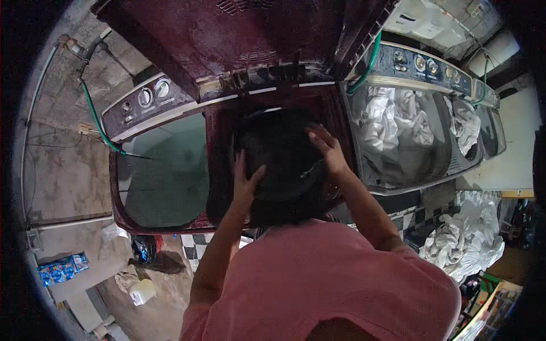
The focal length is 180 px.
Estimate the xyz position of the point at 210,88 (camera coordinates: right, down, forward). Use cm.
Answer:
(-18.8, -22.5, 40.8)

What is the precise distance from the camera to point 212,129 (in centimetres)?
49.4

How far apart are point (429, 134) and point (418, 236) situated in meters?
1.198

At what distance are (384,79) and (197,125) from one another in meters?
0.861

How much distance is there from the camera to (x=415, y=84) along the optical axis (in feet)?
1.543

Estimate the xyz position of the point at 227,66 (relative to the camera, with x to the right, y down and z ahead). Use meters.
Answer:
(-0.125, -0.249, 0.347)

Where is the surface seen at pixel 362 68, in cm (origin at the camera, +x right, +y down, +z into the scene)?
(26.3, -33.1, 44.4)

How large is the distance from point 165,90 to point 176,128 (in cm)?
42.7

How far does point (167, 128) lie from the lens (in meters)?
0.748

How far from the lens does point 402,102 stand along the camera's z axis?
2.030 ft

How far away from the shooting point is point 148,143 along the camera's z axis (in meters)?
0.718

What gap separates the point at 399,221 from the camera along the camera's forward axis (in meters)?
1.333

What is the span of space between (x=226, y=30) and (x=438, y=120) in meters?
0.911

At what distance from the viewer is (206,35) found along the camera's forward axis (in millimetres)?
245

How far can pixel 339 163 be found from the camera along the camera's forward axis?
0.380 meters

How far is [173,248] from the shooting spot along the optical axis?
129.9cm

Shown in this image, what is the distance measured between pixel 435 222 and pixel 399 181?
139.7 cm
